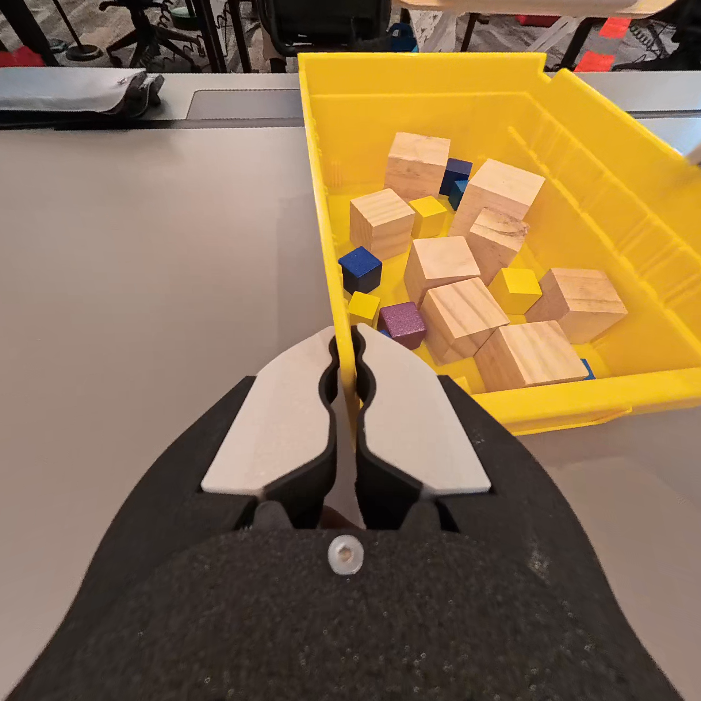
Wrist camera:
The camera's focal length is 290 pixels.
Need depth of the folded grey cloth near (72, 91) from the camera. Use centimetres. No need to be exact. roughly 34 centimetres
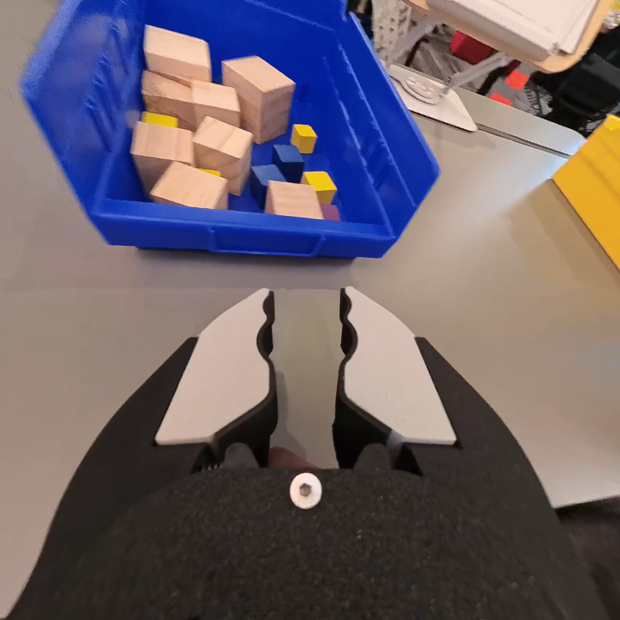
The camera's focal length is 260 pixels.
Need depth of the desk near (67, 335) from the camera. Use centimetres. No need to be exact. roughly 16 centimetres
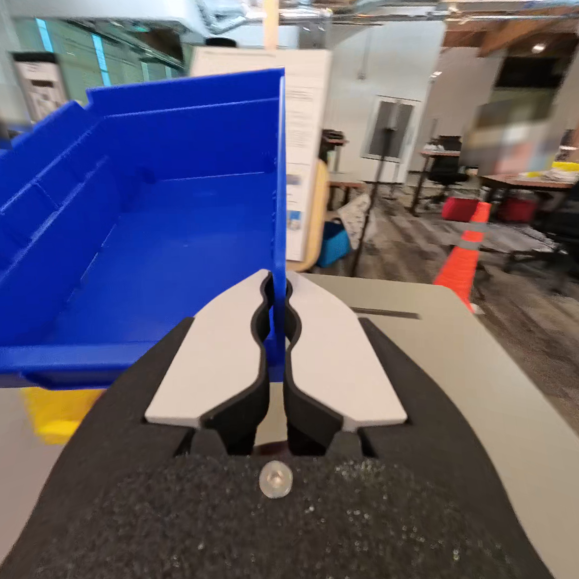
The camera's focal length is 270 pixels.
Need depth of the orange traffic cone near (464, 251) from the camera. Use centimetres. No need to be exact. roughly 179 centimetres
